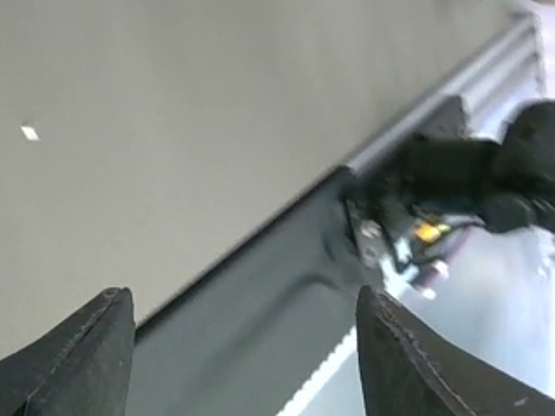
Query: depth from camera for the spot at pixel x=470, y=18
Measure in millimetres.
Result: Approximately 649 mm
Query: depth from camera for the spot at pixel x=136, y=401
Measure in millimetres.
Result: Approximately 359 mm
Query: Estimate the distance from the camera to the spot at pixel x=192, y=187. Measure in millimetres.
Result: Approximately 384 mm
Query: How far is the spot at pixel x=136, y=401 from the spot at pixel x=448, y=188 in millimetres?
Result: Approximately 284 mm
